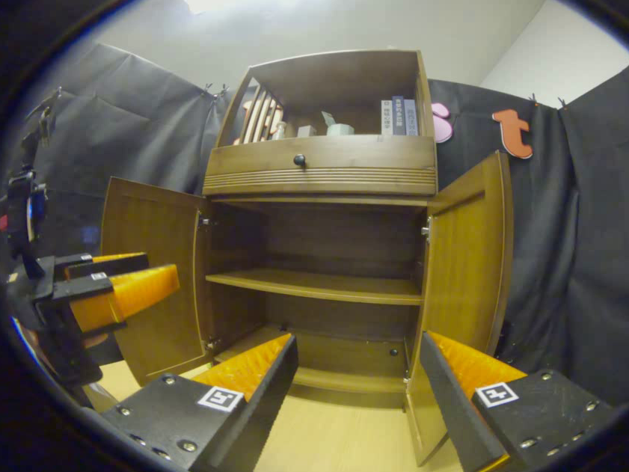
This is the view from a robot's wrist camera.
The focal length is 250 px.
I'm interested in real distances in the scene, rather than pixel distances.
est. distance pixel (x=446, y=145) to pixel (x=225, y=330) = 104.6 centimeters
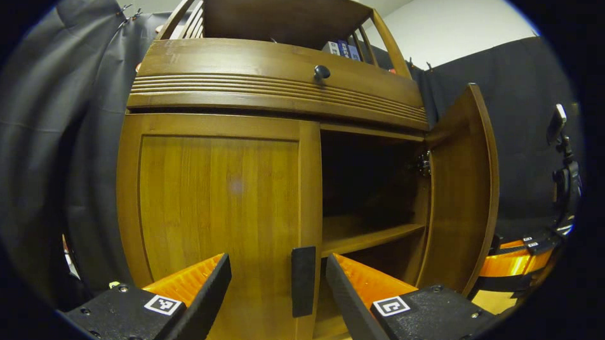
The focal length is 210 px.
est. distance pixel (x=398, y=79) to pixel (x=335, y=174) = 38.6 centimeters
